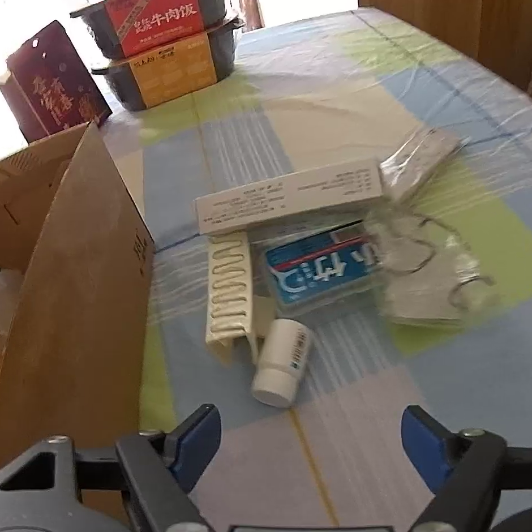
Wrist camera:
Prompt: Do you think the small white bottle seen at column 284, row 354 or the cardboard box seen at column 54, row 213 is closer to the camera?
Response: the cardboard box

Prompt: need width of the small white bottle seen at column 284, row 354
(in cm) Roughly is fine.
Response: around 3 centimetres

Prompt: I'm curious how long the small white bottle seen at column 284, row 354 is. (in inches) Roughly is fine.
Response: around 2 inches

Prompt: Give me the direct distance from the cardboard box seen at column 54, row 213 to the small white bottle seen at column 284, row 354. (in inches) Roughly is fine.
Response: around 6 inches

